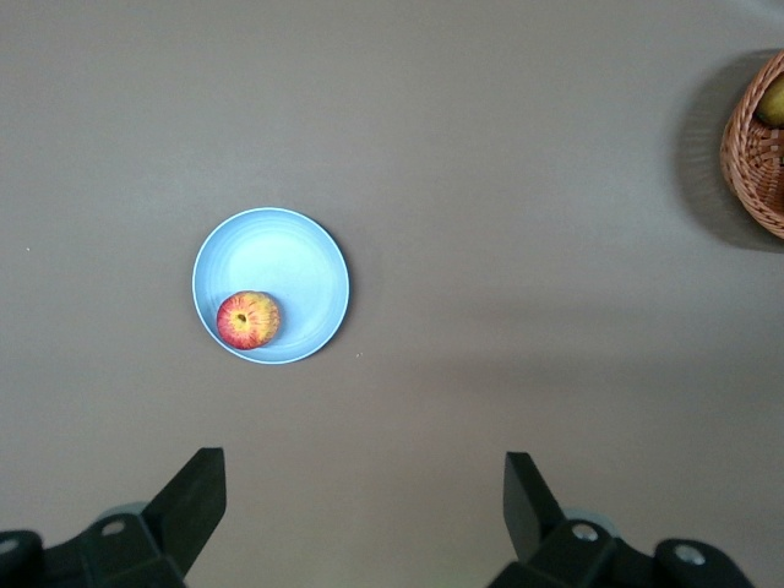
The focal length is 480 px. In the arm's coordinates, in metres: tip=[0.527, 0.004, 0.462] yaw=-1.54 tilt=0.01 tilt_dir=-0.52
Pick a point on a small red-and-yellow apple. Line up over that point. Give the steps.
Small red-and-yellow apple: pixel (249, 315)
Going straight down, the gripper lands at: (386, 318)
Error right in the image ≈ -0.164 m
Error up in the image ≈ 0.014 m
Image right, in the arm's axes = (cos(yaw), sin(yaw)) = (cos(-1.54), sin(-1.54)) = (0.031, -1.000)
Image up, in the arm's axes = (-sin(yaw), cos(yaw)) = (1.000, 0.031)
Move = error right * image right + error up * image up = -0.164 * (0.031, -1.000) + 0.014 * (1.000, 0.031) = (0.009, 0.164) m
New position = tip + move = (0.527, 0.004) + (0.009, 0.164) = (0.536, 0.168) m
Length of the move = sqrt(0.009^2 + 0.164^2) = 0.164 m
Lined up already (within 0.02 m)? 0.164 >= 0.02, so no
